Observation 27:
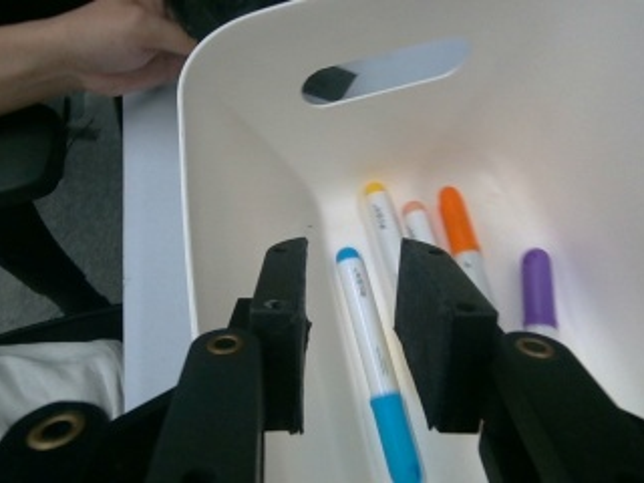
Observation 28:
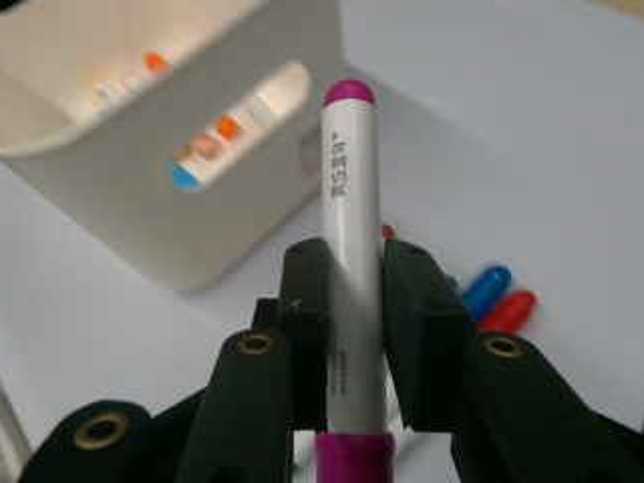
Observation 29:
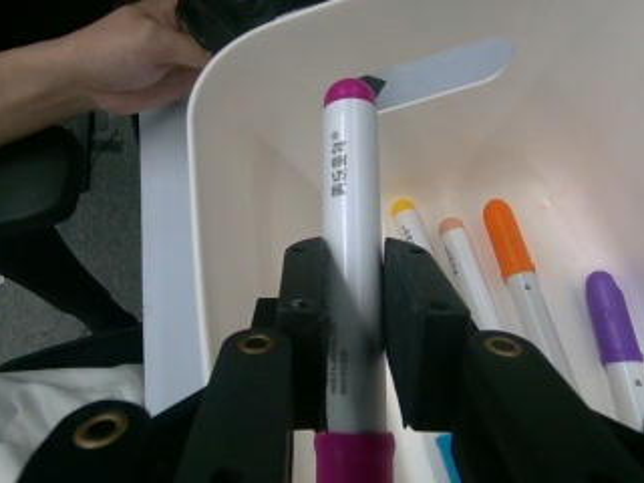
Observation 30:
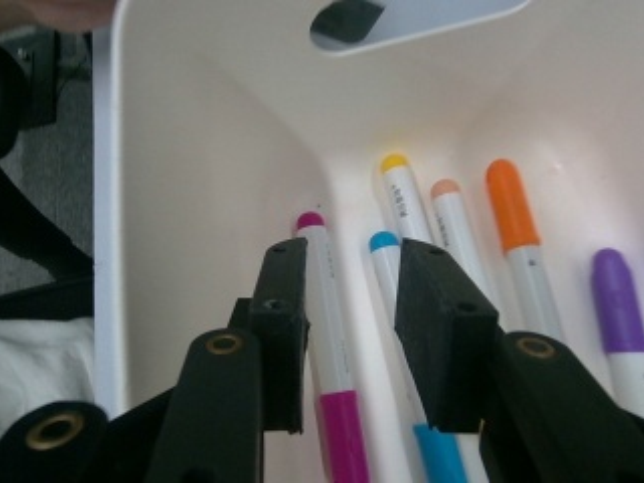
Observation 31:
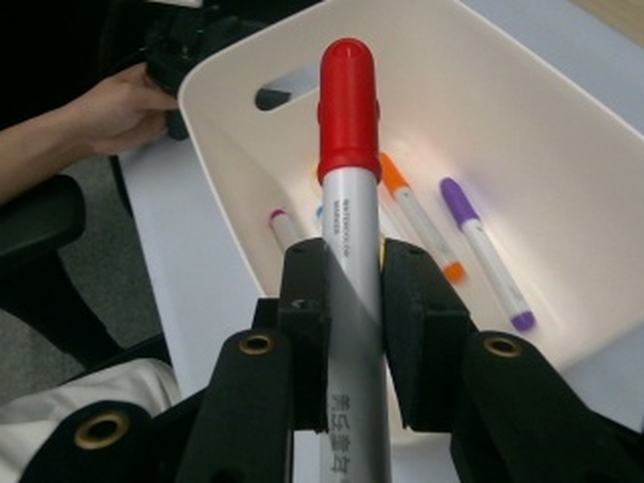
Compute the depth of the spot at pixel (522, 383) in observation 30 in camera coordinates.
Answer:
62 mm
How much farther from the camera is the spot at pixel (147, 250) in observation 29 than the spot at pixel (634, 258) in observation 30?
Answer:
93 mm
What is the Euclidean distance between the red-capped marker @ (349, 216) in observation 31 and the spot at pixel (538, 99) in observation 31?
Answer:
185 mm
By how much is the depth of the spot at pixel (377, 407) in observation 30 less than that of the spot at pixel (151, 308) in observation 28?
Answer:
73 mm
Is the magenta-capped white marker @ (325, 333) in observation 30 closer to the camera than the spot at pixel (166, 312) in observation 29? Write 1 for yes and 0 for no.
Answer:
1
